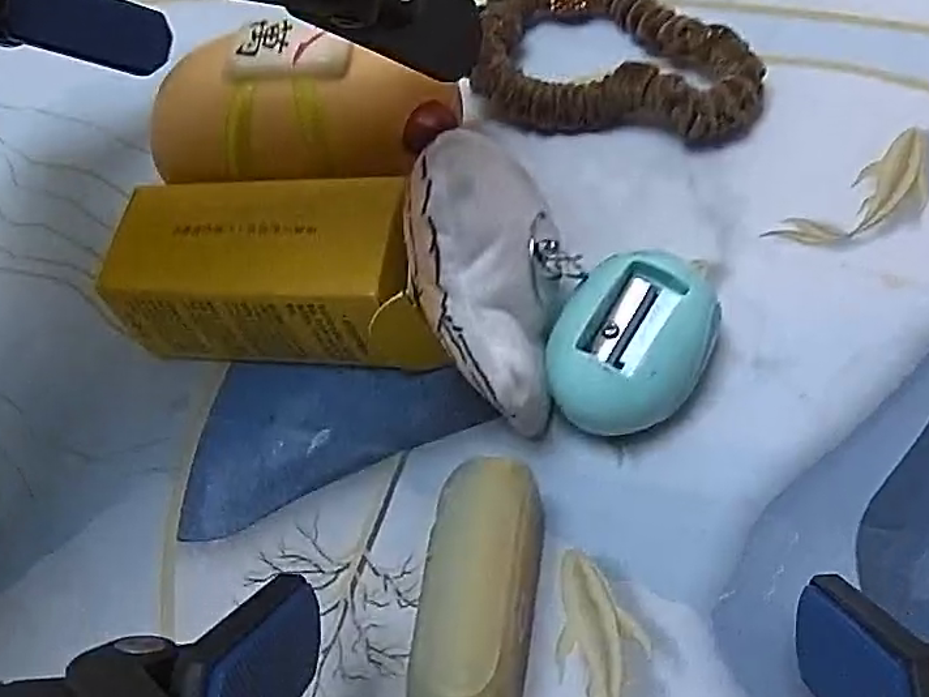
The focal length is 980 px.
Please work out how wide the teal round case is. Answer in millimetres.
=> 30 mm
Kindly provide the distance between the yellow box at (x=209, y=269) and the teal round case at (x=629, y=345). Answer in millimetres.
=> 89 mm
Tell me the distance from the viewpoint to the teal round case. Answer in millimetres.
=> 187 mm
